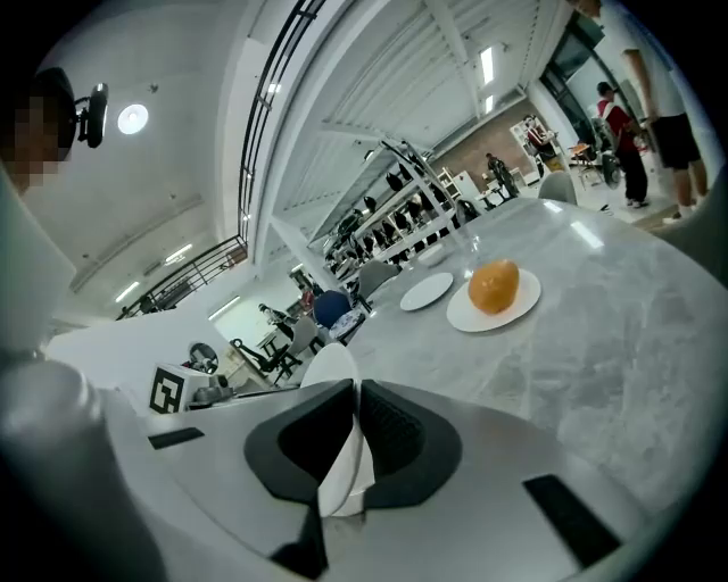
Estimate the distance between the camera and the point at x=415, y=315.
0.38 m
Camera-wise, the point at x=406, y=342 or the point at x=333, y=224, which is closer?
the point at x=406, y=342
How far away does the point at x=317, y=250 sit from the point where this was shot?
2.80 m
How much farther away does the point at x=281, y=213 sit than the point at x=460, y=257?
2.24 m
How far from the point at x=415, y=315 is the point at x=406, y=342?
0.09 m
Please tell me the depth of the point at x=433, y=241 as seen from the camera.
2.03 m
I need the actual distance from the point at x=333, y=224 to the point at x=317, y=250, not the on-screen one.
0.51 m
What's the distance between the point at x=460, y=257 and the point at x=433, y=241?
1.76 m
